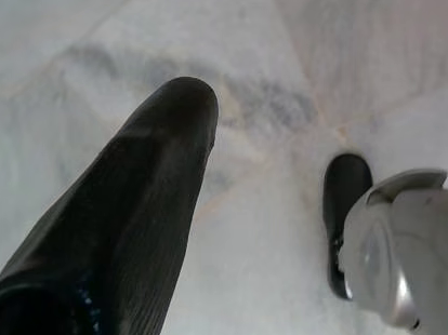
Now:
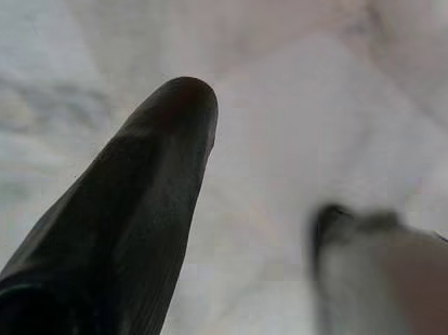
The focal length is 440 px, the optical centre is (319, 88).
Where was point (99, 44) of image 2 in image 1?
[305, 49]
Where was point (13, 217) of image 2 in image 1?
[215, 204]
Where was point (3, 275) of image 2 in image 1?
on the gripper
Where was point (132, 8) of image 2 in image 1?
[339, 16]
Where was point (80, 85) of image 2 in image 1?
[285, 87]
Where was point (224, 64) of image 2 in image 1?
[424, 83]
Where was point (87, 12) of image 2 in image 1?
[296, 15]
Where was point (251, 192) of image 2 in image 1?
hidden
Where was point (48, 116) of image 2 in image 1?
[253, 112]
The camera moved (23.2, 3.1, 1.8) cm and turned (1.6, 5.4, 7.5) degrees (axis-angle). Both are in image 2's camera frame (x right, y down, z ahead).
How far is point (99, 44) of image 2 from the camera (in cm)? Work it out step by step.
In image 1: (305, 49)
Lens distortion: small
With the camera's turn undone = (305, 49) rotated by (-1.6, -5.4, -7.5) degrees = (259, 66)
Disparity in x = 259 - 99 = 160 px
Pixels from centre = 259 - 319 = -60 px
Depth = (focal length * move right - pixels from centre * move ahead) / disparity = (440 * 23.2 - (-60) * 1.8) / 160 = (10208 - (-108)) / 160 = 10316 / 160 = 64.5 cm
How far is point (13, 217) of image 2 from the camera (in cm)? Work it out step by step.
In image 1: (215, 204)
Lens distortion: small
With the camera's turn undone = (215, 204) rotated by (-1.6, -5.4, -7.5) degrees = (187, 236)
Disparity in x = 187 - 13 = 174 px
Pixels from centre = 187 - 319 = -132 px
Depth = (focal length * move right - pixels from centre * move ahead) / disparity = (440 * 23.2 - (-132) * 1.8) / 174 = (10208 - (-237.6)) / 174 = 10445.6 / 174 = 60.0 cm
